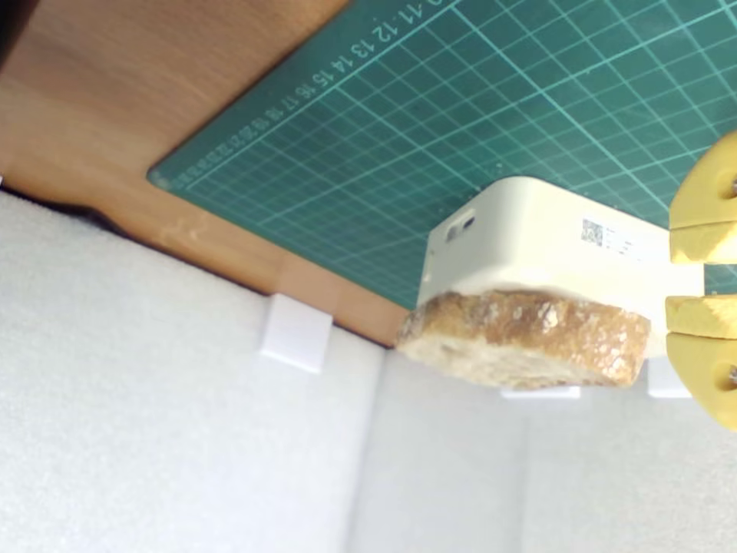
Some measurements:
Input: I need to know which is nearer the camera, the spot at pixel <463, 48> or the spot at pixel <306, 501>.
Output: the spot at pixel <463, 48>
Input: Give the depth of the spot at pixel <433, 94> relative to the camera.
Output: 256 millimeters
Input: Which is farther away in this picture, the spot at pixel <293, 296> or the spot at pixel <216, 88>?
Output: the spot at pixel <293, 296>
